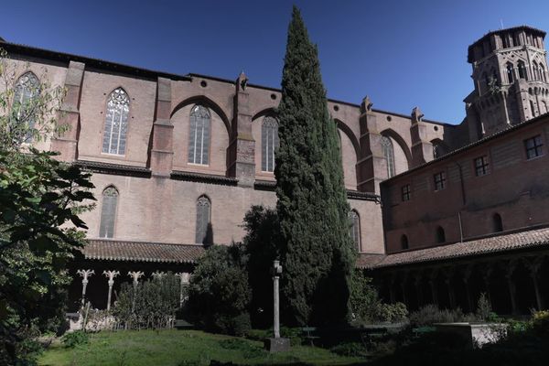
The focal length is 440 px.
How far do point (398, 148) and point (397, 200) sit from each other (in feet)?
23.9

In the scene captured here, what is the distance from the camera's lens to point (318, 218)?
755 inches

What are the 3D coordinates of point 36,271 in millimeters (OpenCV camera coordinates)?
(-1296, 480, 2396)

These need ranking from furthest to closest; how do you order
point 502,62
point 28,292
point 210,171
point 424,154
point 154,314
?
1. point 502,62
2. point 424,154
3. point 210,171
4. point 154,314
5. point 28,292

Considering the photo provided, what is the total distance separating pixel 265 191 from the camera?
91.1ft

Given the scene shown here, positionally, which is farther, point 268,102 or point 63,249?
point 268,102

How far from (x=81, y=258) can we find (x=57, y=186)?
1.26 meters

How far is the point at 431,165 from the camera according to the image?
89.5 ft

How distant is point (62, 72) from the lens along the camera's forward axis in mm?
26406

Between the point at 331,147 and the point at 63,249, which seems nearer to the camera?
the point at 63,249

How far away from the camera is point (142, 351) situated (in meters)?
12.1

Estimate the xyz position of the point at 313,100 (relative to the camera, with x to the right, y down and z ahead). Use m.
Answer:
(1.90, -4.05, 21.55)

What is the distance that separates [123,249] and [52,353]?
10.4 m

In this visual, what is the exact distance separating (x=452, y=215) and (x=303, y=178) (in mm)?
10607

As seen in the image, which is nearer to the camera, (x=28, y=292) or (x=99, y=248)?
(x=28, y=292)

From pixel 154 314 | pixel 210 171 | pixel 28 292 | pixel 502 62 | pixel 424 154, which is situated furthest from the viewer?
pixel 502 62

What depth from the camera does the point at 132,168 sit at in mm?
24984

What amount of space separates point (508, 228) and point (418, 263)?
15.5 feet

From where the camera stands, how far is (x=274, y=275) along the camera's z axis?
15.2 meters

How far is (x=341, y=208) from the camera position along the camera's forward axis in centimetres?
2050

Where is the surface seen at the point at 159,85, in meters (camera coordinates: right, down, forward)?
(-7.32, -6.21, 28.11)

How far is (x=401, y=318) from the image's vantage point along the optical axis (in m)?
21.2

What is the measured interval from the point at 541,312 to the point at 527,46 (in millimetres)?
36395
